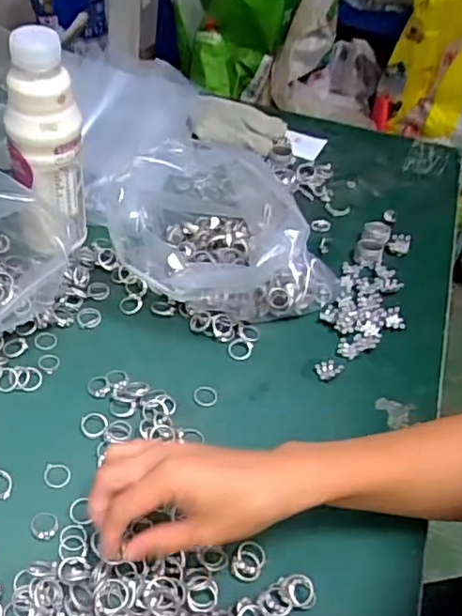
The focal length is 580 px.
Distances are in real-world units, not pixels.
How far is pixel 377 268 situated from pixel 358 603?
1.171ft

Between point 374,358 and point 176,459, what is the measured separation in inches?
11.21

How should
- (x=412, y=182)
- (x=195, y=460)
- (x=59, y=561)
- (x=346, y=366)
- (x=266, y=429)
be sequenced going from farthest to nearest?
(x=412, y=182) → (x=346, y=366) → (x=266, y=429) → (x=59, y=561) → (x=195, y=460)

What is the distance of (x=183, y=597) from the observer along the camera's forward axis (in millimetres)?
357

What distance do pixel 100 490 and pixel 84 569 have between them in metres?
0.069

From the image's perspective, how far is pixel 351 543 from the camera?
1.349 ft

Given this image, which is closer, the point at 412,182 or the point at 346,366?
the point at 346,366

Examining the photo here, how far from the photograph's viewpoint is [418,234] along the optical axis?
68.0cm

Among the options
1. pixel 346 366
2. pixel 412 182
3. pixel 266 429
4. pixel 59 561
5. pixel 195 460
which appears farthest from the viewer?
pixel 412 182

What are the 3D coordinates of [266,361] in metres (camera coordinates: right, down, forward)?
(0.030, 0.053, 0.537)

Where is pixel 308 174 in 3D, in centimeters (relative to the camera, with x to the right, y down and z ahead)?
(8.8, -15.3, 76.4)

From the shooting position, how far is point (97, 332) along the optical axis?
53.0cm

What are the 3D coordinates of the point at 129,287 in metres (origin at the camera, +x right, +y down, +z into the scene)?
(-0.103, -0.016, 0.577)

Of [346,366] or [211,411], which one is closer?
[211,411]

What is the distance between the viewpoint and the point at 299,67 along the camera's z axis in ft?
5.177

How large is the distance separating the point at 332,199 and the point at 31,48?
0.388m

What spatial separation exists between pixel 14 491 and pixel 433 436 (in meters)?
0.300

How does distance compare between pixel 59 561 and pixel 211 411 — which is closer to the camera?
pixel 59 561

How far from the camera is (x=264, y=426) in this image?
0.481 meters

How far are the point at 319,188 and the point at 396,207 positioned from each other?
0.299 feet

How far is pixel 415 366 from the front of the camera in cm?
55.7

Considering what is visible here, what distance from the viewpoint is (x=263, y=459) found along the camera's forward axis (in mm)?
346

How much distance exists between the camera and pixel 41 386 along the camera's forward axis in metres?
0.473
